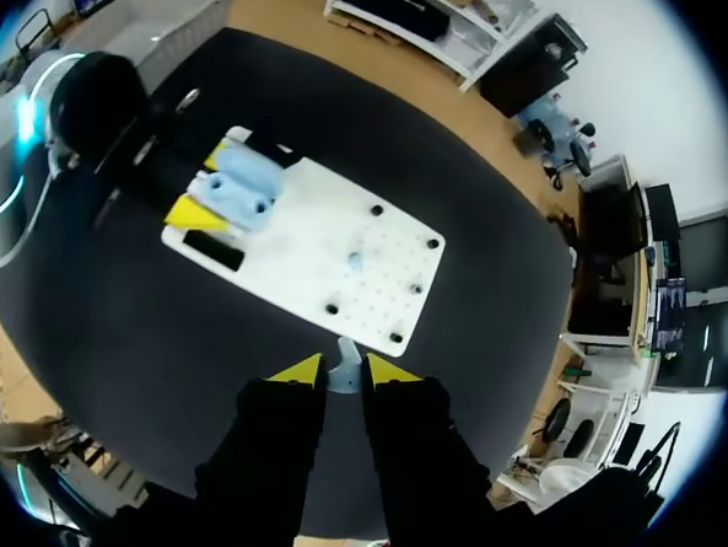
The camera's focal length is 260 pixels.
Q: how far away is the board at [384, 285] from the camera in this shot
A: 0.289m
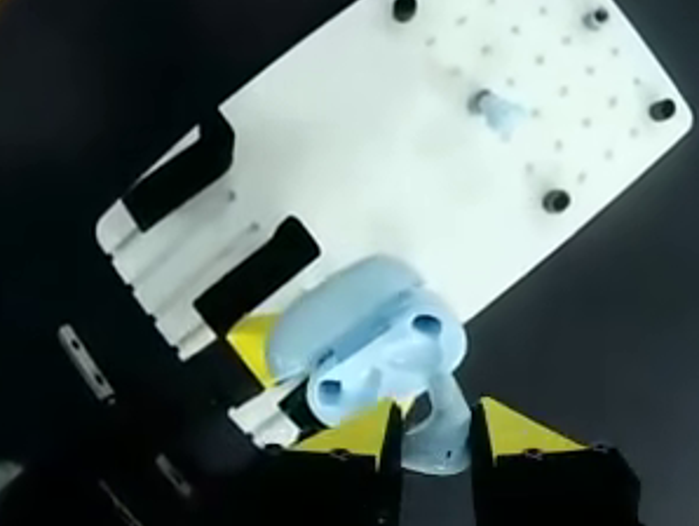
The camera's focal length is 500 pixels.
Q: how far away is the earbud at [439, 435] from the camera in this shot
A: 0.103m
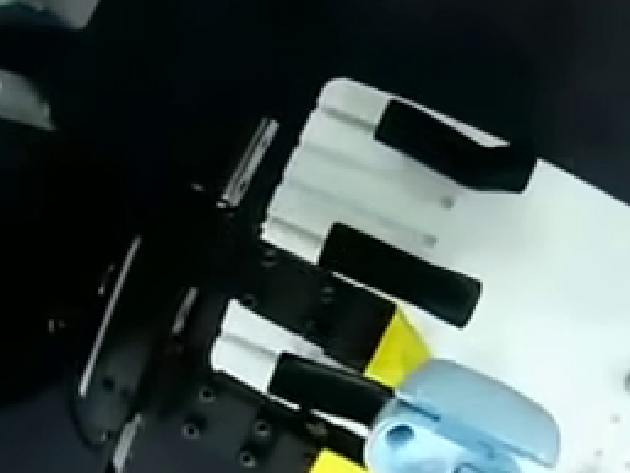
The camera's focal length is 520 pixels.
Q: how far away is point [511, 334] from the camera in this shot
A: 0.226m
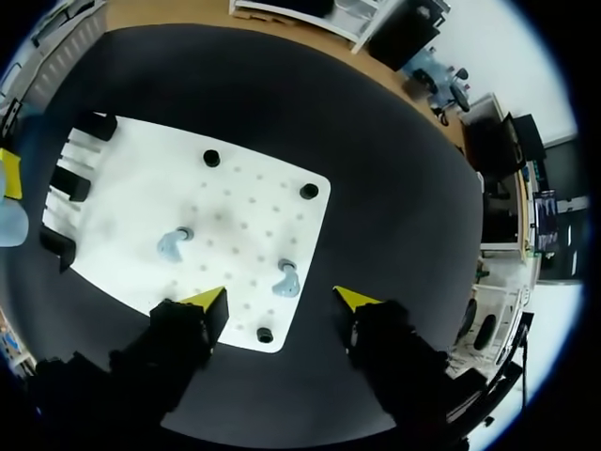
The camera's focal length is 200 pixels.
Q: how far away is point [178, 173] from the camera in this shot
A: 0.139m
